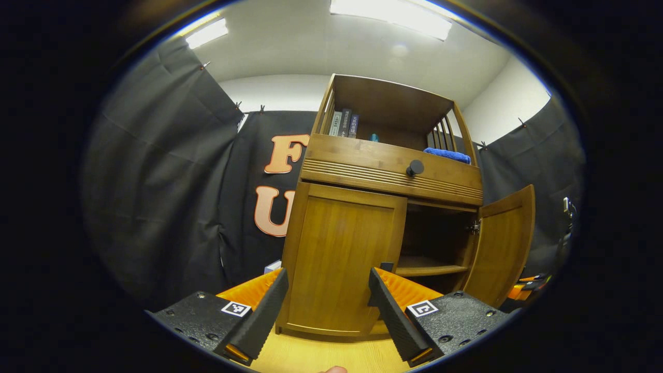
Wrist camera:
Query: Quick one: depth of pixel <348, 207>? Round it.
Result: About 35 centimetres.
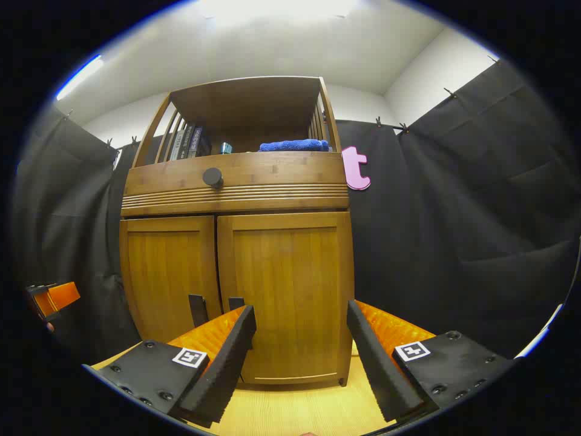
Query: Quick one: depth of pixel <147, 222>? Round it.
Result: About 36 centimetres.
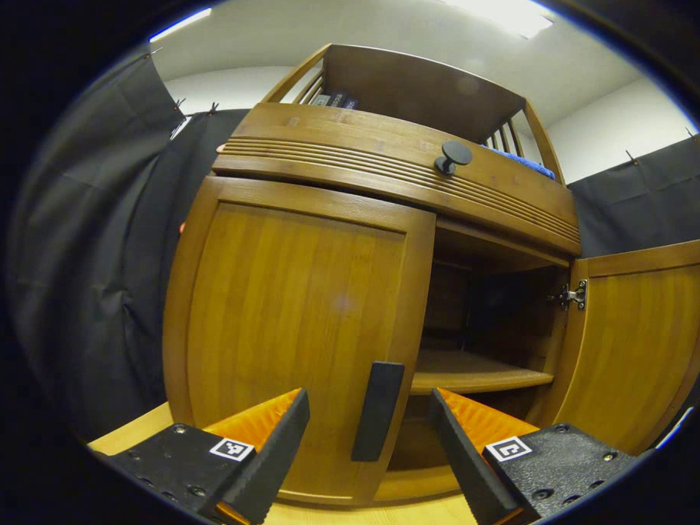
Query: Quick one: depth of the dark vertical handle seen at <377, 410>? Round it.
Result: About 19 centimetres.
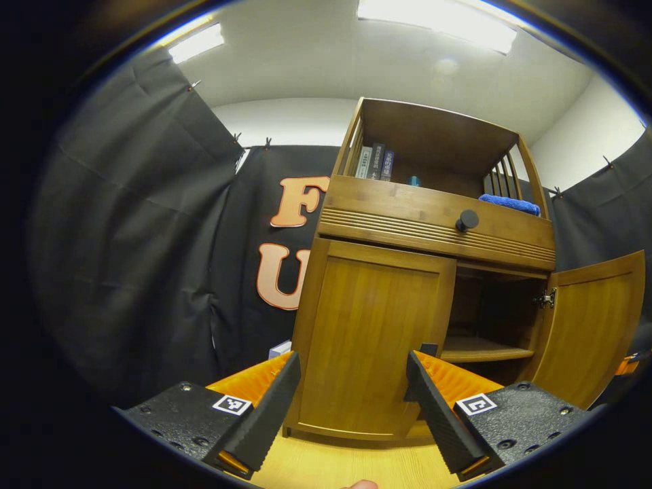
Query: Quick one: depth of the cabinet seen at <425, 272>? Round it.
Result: About 32 centimetres.
